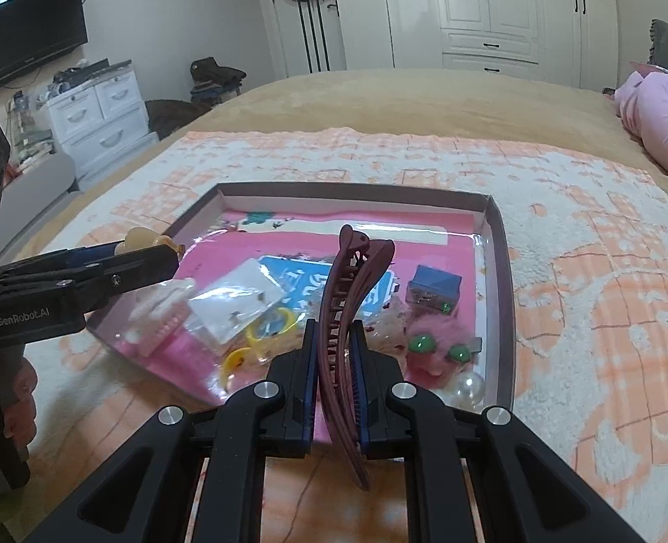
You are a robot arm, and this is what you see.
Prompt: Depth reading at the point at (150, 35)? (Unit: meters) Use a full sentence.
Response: The camera sees the point at (150, 35) at a depth of 1.35 m.

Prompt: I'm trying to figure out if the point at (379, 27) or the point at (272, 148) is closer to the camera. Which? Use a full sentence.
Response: Looking at the point at (379, 27) and the point at (272, 148), what sits nearer the lens is the point at (272, 148).

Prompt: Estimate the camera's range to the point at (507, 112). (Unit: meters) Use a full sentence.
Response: Relative to the camera, the point at (507, 112) sits at a depth of 0.59 m.

